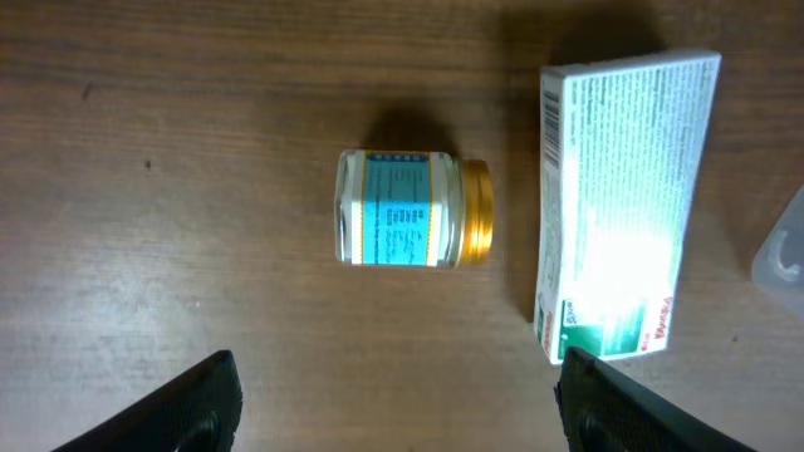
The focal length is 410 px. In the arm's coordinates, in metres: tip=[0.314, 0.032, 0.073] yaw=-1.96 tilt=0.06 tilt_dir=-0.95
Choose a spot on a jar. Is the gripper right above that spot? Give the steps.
Jar: pixel (415, 200)
Where the gripper would land: (396, 273)
Gap right in the image ≈ 0.006 m
Gap up in the image ≈ 0.026 m
Image right, in the arm's axes = (cos(yaw), sin(yaw)) = (cos(-1.96), sin(-1.96)) = (-0.379, -0.925)
Image up, in the arm's axes = (-sin(yaw), cos(yaw)) = (0.925, -0.379)
Move = gap right * image right + gap up * image up = 0.006 * (-0.379, -0.925) + 0.026 * (0.925, -0.379) = (0.022, -0.015) m
New position = tip + move = (0.314, 0.032) + (0.022, -0.015) = (0.336, 0.017) m
Distance to move = sqrt(0.022^2 + (-0.015)^2) = 0.027 m
Lined up (within 0.02 m)? 0.027 >= 0.02, so no
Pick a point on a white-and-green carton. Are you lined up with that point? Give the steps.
White-and-green carton: pixel (626, 107)
Where the gripper would land: (396, 273)
Gap right in the image ≈ 0.074 m
Gap up in the image ≈ 0.054 m
Image right, in the arm's axes = (cos(yaw), sin(yaw)) = (cos(-1.96), sin(-1.96)) = (-0.379, -0.925)
Image up, in the arm's axes = (-sin(yaw), cos(yaw)) = (0.925, -0.379)
Move = gap right * image right + gap up * image up = 0.074 * (-0.379, -0.925) + 0.054 * (0.925, -0.379) = (0.022, -0.089) m
New position = tip + move = (0.314, 0.032) + (0.022, -0.089) = (0.336, -0.057) m
Distance to move = sqrt(0.022^2 + (-0.089)^2) = 0.092 m
Lined up (within 0.02 m)? 0.092 >= 0.02, so no
